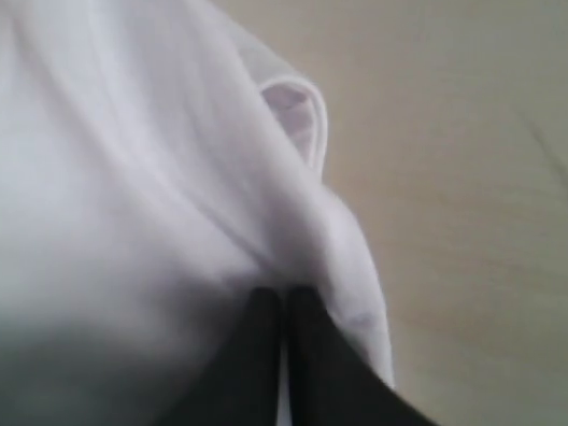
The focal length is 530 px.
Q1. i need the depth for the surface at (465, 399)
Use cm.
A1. 12.1cm.

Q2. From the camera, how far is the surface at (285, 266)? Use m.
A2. 0.123m.

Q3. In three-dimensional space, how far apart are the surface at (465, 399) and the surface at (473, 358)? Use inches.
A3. 0.4in.

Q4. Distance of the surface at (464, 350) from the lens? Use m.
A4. 0.120m.

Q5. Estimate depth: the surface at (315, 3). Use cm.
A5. 11.9cm.

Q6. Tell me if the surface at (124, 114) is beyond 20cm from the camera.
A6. No.

